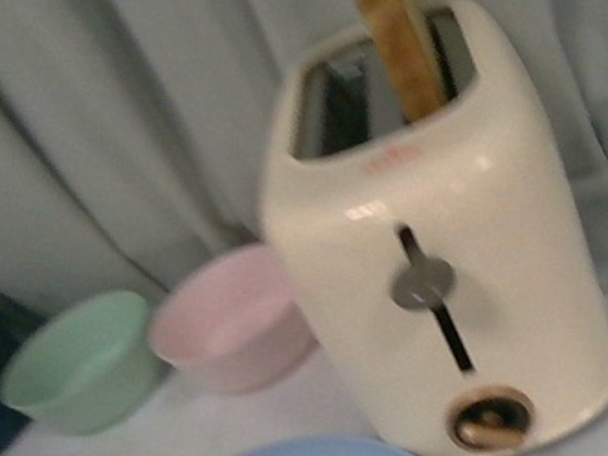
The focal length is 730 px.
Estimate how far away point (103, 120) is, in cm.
47.5
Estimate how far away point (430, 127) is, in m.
0.294
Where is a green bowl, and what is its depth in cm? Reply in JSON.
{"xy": [87, 339], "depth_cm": 57.6}
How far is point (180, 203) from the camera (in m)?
0.518
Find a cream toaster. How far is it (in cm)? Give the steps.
Position in the image: (430, 243)
Endpoints: (294, 289), (570, 194)
Size in pixels = sqrt((570 - 294)^2 + (289 - 194)^2) = 292 px
Real size: about 12.1 cm
Depth = focal length * real size / size in pixels = 730 * 12.1 / 292 = 30.2 cm
